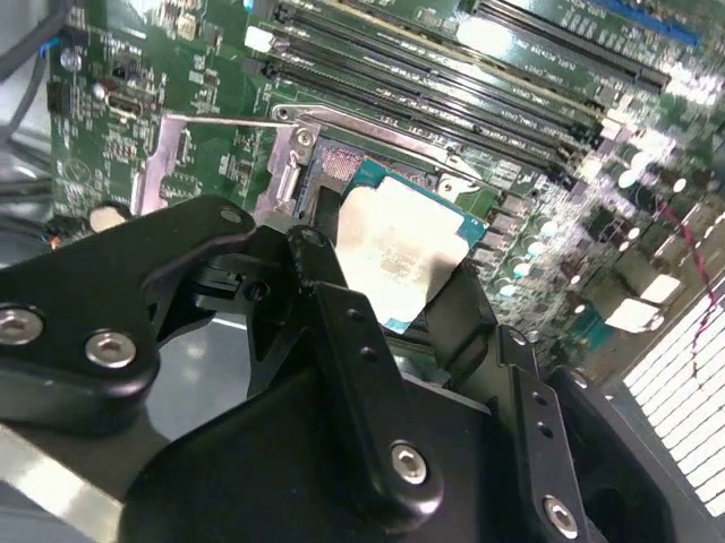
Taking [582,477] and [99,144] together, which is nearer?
[582,477]

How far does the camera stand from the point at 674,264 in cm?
22.4

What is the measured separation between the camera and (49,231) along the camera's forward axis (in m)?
0.211

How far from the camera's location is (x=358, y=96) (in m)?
0.193

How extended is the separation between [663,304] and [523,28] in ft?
0.499

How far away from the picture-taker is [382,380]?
7.4cm

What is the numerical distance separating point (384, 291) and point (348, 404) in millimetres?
83

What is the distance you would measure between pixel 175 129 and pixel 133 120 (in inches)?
2.40

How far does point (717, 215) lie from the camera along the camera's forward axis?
0.212 m

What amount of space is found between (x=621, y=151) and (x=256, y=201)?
17.6cm

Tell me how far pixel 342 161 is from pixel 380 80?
0.038 m

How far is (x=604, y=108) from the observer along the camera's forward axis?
0.646 feet

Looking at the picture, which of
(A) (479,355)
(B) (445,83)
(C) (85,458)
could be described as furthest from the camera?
(B) (445,83)

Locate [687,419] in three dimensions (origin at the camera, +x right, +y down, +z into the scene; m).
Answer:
(0.149, 0.069, 0.203)

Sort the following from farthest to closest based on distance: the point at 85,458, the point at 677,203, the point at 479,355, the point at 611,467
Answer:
the point at 677,203
the point at 479,355
the point at 611,467
the point at 85,458

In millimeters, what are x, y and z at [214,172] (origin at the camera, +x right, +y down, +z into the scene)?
(-69, -46, 213)

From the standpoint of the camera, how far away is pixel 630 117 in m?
0.201

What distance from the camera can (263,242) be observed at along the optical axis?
0.112m

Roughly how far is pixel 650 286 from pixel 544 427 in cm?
17.3

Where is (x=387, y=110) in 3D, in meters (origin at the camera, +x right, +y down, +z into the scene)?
(0.012, -0.069, 0.195)

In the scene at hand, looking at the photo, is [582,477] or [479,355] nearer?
[582,477]

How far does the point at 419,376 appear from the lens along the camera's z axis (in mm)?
282

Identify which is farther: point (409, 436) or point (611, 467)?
point (611, 467)
